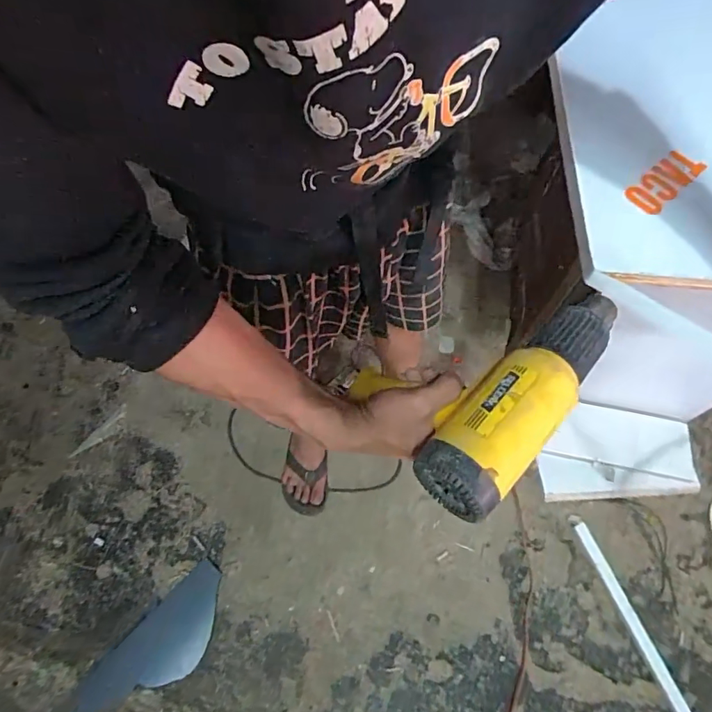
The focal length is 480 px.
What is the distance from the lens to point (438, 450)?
36.1cm

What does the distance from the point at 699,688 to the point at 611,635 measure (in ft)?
0.632

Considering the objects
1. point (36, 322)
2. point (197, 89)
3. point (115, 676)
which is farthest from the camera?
point (36, 322)

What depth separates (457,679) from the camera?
100.8 cm

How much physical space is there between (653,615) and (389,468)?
0.680m

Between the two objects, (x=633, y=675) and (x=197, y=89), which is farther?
(x=633, y=675)

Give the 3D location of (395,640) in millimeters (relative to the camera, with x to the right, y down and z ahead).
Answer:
(89, 634, 1045)

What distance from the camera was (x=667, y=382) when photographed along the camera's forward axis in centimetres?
132.0

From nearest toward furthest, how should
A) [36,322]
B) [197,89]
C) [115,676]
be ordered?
[197,89] < [115,676] < [36,322]

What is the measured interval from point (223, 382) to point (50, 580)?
42.07 inches

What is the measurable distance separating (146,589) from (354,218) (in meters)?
1.037

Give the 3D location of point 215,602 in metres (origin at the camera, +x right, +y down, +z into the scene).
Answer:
(-0.317, 0.559, 1.064)

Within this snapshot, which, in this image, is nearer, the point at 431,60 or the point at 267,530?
the point at 431,60

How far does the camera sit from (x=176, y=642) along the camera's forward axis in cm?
103.2

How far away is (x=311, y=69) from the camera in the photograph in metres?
0.220

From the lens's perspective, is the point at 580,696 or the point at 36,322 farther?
the point at 36,322

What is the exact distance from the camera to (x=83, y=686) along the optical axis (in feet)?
3.234

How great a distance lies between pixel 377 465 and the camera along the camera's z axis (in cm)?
119.9

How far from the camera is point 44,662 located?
996mm

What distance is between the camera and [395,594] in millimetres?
1090

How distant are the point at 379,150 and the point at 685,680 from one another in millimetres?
1296

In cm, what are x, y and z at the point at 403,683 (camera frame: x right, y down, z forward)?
(10.1, 70.0, 100.2)

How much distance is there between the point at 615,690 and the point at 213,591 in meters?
0.904
